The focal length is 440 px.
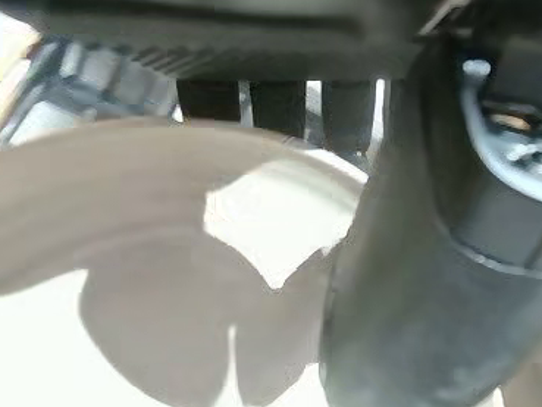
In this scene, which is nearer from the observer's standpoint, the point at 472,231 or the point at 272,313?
the point at 472,231

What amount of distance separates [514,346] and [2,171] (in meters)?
0.108

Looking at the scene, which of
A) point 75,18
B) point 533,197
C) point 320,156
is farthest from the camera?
point 320,156

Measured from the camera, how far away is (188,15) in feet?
0.190

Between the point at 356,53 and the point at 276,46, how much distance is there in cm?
1.1

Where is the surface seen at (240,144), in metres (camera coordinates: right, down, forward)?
(-0.007, -0.014, 0.112)

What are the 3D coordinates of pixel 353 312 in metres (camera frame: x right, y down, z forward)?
(0.012, 0.016, 0.065)

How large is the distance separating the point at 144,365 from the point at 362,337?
0.078m

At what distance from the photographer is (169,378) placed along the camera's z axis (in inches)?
4.76

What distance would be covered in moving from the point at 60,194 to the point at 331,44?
0.080 meters

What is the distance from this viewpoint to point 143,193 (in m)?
0.119

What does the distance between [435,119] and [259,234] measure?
7.5 cm

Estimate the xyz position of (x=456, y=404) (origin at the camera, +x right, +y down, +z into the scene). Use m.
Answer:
(0.028, 0.031, 0.063)

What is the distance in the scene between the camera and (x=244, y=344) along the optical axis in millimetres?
124

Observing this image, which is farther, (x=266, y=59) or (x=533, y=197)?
(x=266, y=59)

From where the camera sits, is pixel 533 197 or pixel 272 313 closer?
pixel 533 197

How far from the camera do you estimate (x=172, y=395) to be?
12.0 centimetres

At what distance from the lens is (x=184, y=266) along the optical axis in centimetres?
12.5

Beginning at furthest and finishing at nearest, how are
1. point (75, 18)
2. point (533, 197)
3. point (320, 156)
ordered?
point (320, 156), point (75, 18), point (533, 197)

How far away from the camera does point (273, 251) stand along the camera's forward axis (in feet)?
0.397

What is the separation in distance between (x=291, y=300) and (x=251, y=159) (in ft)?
0.131

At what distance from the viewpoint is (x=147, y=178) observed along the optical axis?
0.117 meters

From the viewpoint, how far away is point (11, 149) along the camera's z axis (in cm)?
10.7
